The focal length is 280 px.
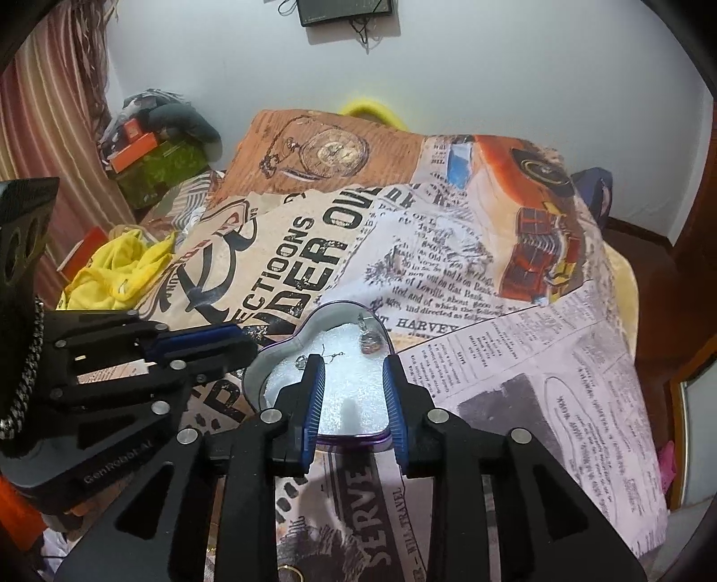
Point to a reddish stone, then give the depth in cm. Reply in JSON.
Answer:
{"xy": [371, 344], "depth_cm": 18.3}

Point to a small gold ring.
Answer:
(290,568)

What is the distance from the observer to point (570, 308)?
0.20 metres

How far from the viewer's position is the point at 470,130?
102.7 cm

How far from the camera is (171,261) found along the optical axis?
476 mm

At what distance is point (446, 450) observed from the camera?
0.205ft

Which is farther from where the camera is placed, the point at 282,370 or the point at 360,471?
the point at 282,370

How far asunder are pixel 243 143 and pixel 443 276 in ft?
1.84

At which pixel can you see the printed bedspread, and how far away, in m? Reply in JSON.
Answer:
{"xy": [313, 250], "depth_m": 0.266}

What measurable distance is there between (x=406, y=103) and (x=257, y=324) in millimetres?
1251

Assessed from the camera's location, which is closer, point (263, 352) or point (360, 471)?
point (360, 471)

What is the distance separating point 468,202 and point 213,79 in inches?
61.03

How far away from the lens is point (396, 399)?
9.2 cm

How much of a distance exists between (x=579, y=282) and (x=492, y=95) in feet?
3.73

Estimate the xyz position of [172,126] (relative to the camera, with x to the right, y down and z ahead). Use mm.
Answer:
(-981, -938, 1082)

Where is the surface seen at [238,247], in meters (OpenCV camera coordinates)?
(-0.120, -0.052, 0.279)

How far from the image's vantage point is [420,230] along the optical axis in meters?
0.27

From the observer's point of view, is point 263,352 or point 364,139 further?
point 364,139

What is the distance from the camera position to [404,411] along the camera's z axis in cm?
8.4

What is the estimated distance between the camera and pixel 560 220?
328 millimetres
